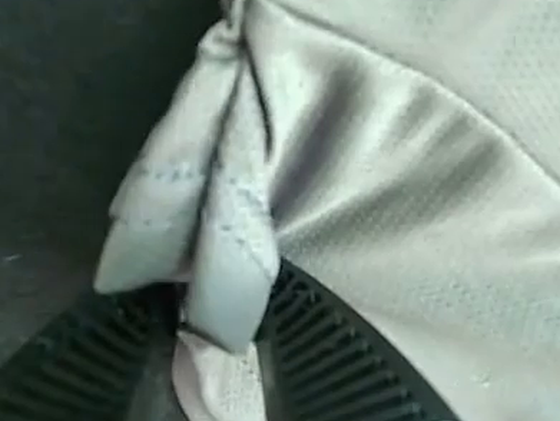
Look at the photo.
The distance from the camera to the spot at pixel (23, 76) comes out to 10.3 cm.
From where the picture was taken, the spot at pixel (2, 22) is about 9.8 cm away.
From the look of it, the spot at pixel (73, 80) is 10.4 cm from the camera.
Between the spot at pixel (2, 22) and the spot at pixel (13, 60), the distance is 0.6 cm.
The camera is separated from the spot at pixel (332, 384) by 9.5 cm.
The z-distance from the camera to the spot at pixel (13, 60) is 10.2 cm.
Looking through the camera, the spot at pixel (2, 317) is about 13.3 cm away.
